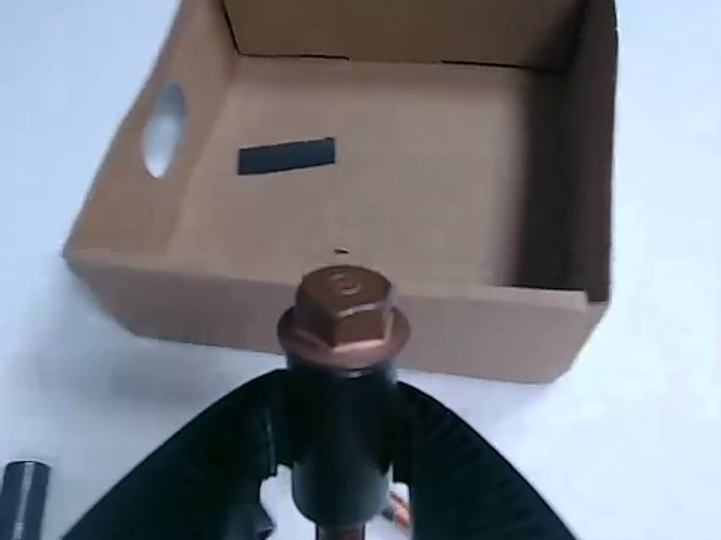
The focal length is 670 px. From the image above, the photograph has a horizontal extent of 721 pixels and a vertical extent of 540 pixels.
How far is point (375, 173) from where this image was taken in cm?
33.9

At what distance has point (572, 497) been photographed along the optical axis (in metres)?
0.245

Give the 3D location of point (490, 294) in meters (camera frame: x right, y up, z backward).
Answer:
(0.043, -0.008, -0.222)

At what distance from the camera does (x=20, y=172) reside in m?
0.366

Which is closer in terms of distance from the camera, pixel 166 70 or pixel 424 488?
pixel 424 488

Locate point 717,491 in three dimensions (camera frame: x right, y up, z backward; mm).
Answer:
(129, -80, -241)

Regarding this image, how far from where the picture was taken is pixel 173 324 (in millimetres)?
276

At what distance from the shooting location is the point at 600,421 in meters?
0.260

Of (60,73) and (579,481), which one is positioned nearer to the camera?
(579,481)

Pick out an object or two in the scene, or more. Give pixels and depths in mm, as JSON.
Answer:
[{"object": "copper bolt", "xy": [344, 315], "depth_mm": 110}, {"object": "black sleeve", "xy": [339, 449], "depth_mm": 123}]

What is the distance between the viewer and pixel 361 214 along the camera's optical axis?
326 millimetres

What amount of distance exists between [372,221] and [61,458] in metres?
0.170

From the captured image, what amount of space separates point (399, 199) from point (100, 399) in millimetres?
163

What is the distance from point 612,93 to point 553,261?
74 mm

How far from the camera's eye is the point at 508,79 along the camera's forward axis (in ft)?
1.199

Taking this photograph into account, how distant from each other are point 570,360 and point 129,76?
0.982 ft

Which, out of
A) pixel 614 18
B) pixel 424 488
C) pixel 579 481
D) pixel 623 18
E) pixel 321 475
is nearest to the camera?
pixel 424 488

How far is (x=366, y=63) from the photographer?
1.254 feet
